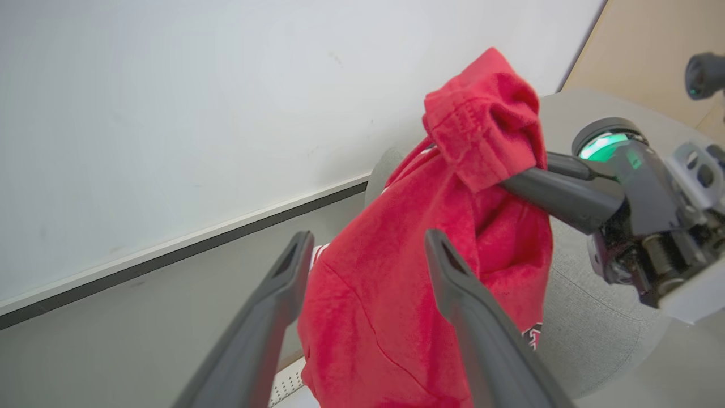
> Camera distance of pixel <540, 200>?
roughly 14.2 cm
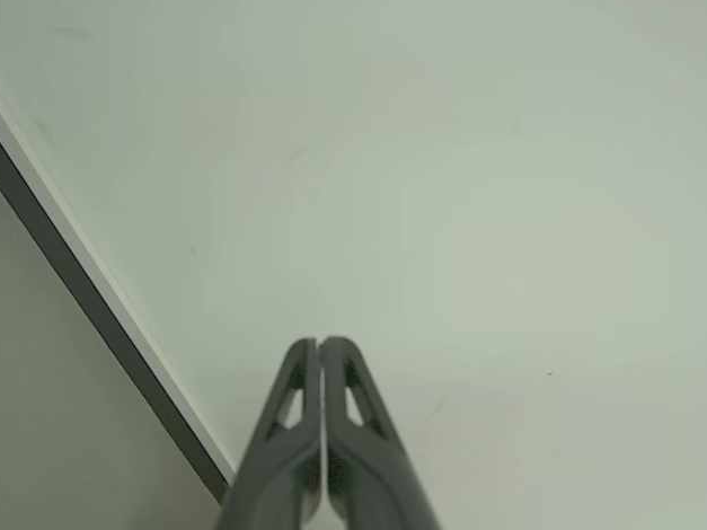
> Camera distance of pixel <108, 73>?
roughly 61.0 cm
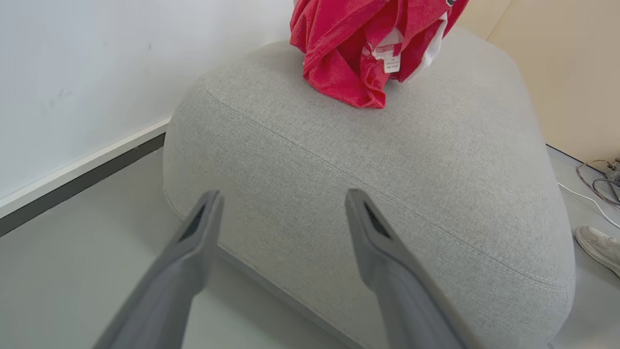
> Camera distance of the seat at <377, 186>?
roughly 34.6 cm
